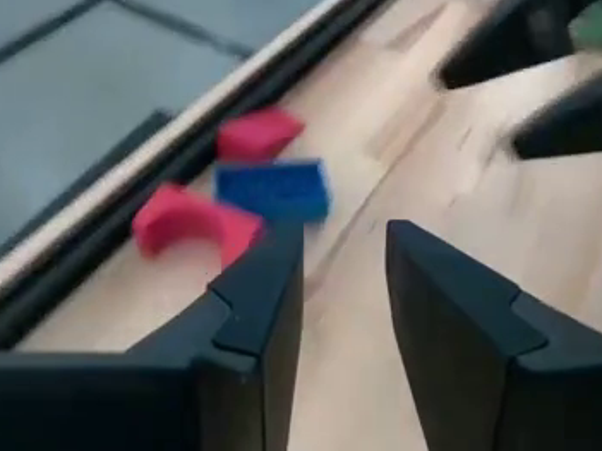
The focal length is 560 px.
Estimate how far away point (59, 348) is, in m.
0.26
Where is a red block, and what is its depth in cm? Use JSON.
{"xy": [258, 134], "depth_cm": 34.7}
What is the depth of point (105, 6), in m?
2.01
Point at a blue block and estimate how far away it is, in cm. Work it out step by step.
Position in the image: (280, 189)
Edges: (216, 192), (328, 192)
Size in pixels = 328 - 216 = 112 px
True size ≈ 6.3 cm
Distance from the camera = focal length · true size / size in pixels = 560 · 6.3 / 112 = 31.5 cm
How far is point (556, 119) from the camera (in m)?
0.19
